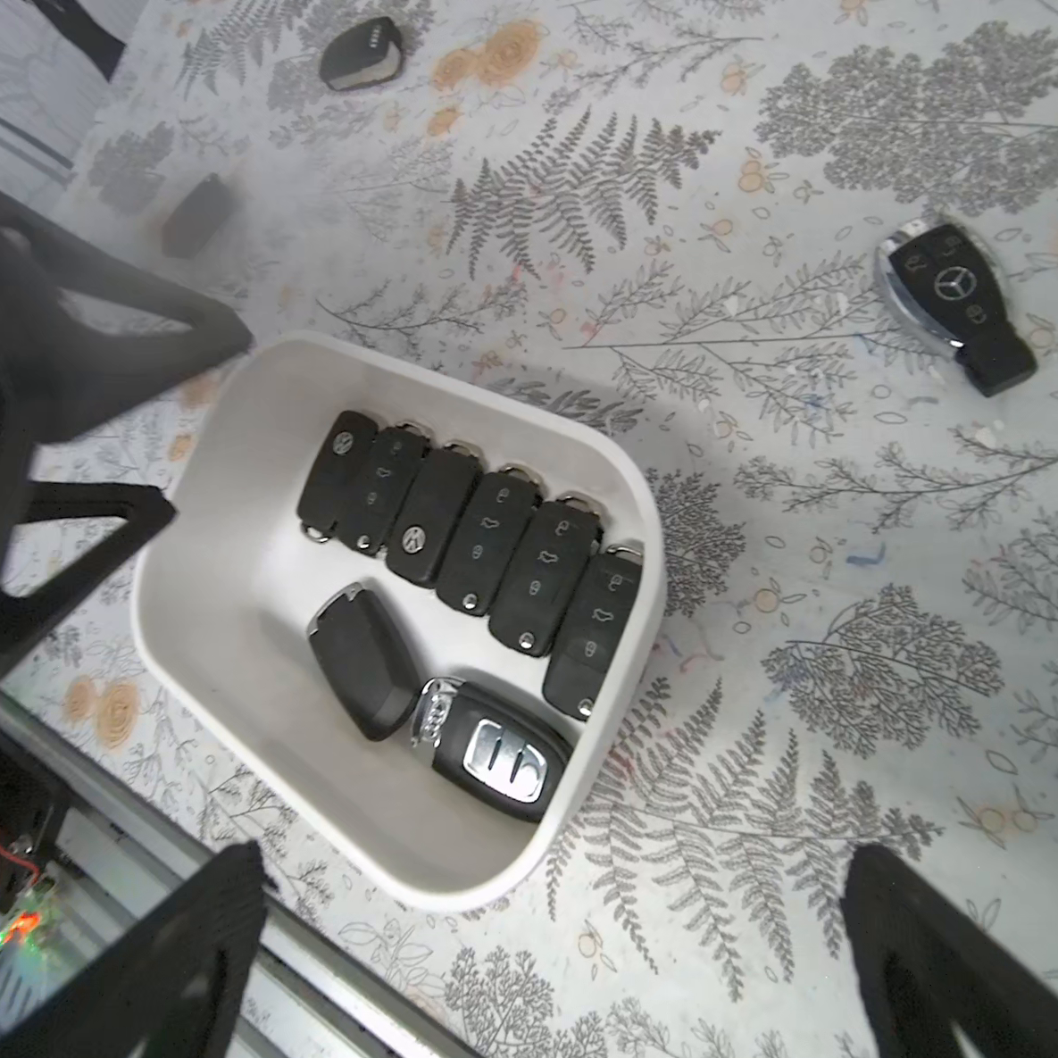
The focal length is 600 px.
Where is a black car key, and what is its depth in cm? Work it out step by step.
Location: (558, 541)
Edge pixels: (511, 647), (574, 505)
Size in the image = √((574 − 511)² + (647 − 505)²) = 155 px
True size ≈ 6.4 cm
Depth = focal length × true size ÷ size in the image = 600 × 6.4 ÷ 155 = 24.8 cm
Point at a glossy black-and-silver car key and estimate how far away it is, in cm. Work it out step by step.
Location: (350, 437)
Edge pixels: (307, 532), (360, 413)
Size in the image = √((360 − 307)² + (532 − 413)²) = 130 px
True size ≈ 6.6 cm
Depth = focal length × true size ÷ size in the image = 600 × 6.6 ÷ 130 = 30.5 cm
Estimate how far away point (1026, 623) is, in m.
0.205
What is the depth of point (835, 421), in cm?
24.6
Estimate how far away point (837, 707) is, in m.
0.221
